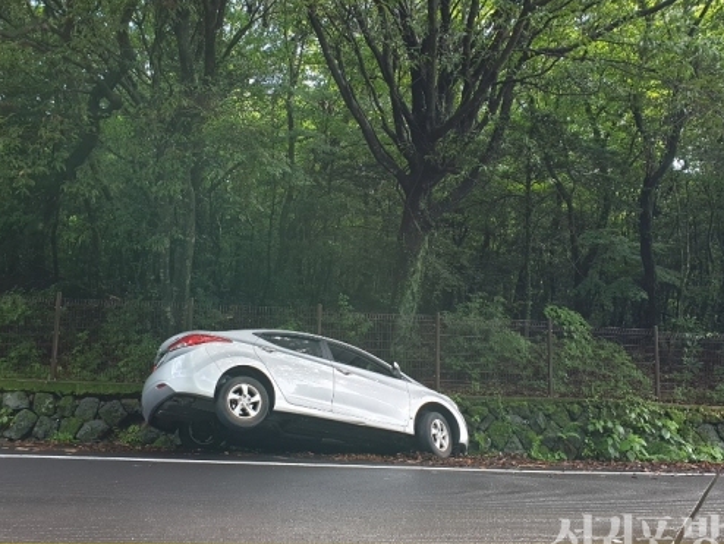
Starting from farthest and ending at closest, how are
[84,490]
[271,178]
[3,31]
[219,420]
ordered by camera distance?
[271,178]
[3,31]
[219,420]
[84,490]

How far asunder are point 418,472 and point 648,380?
7.20m

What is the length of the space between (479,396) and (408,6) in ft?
23.0

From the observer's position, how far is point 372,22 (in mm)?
11582

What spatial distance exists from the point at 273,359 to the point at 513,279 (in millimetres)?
14002

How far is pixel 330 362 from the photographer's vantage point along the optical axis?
27.8ft

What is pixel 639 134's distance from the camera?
1701 centimetres

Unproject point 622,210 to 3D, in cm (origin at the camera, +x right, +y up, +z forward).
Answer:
(797, 188, 1998)

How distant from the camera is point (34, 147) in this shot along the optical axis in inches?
422

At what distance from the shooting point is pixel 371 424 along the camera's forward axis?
28.2 ft

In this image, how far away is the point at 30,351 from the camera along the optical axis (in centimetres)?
1083

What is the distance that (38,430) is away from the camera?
9973mm

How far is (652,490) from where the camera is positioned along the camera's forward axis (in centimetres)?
747

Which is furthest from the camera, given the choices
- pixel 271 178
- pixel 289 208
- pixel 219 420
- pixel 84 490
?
pixel 289 208

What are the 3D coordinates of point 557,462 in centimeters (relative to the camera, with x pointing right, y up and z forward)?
(320, -312, 1066)

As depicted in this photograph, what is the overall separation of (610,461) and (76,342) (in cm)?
928

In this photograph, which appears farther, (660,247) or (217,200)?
(660,247)

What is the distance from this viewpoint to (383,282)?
17.0 metres

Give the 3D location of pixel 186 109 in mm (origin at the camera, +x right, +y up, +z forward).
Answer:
(-2906, 2698, 10842)

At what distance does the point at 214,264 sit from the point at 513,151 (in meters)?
8.05

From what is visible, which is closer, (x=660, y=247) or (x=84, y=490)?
(x=84, y=490)

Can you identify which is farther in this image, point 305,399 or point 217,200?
point 217,200

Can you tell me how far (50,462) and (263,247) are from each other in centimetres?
1015
